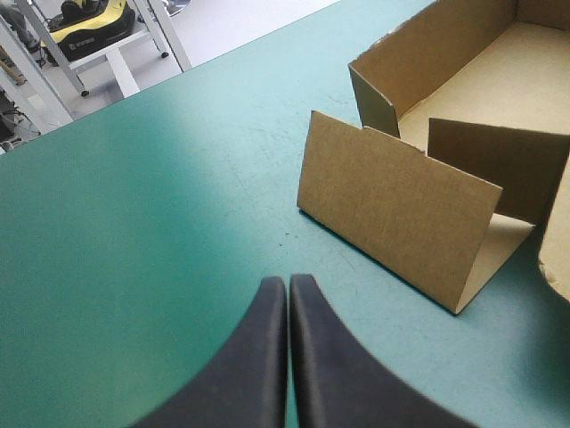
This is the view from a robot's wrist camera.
[INFO] viewer distance to pixel (x=400, y=354): 0.31m
[INFO] pixel (x=400, y=354) ↔ pixel (x=555, y=298) distance: 0.12m
[INFO] farther one between pixel (x=357, y=135) and pixel (x=71, y=31): Pixel (x=71, y=31)
[INFO] camera range to pixel (x=130, y=28): 2.88m
